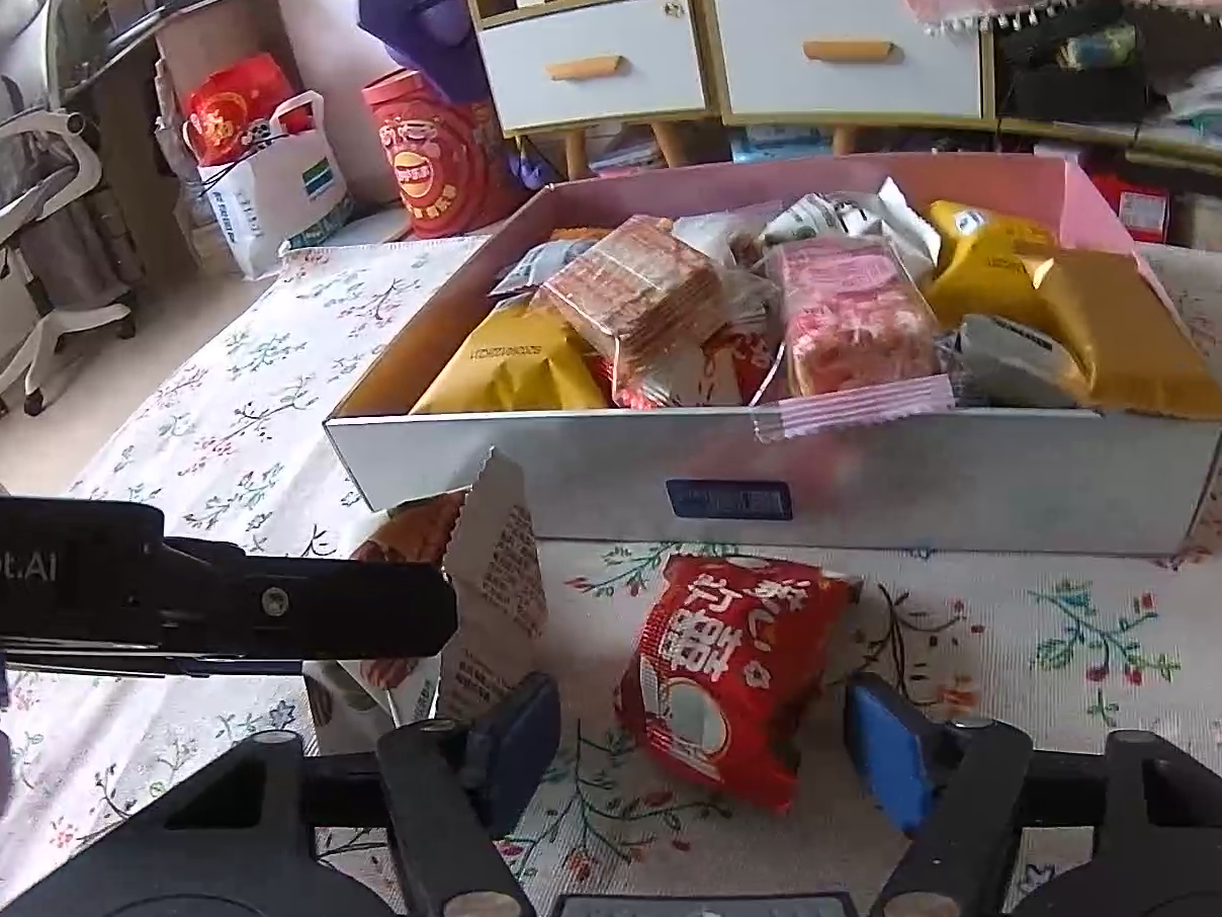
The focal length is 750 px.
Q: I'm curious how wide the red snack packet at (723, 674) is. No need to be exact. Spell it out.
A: thirty-seven millimetres
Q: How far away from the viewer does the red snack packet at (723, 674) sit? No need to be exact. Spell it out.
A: one hundred forty millimetres
